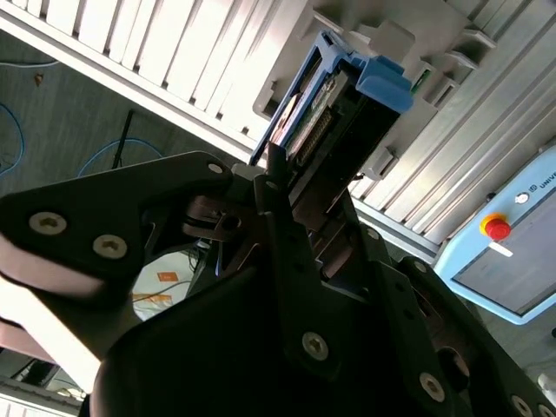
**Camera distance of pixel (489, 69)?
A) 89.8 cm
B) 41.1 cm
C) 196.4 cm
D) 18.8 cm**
B

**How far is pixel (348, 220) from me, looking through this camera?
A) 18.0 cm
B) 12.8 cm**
B

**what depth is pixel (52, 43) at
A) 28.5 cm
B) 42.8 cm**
B

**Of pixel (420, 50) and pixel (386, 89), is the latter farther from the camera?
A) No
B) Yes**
A

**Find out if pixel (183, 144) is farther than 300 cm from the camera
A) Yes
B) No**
B

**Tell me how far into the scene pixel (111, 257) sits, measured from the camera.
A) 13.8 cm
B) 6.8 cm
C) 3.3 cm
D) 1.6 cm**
B

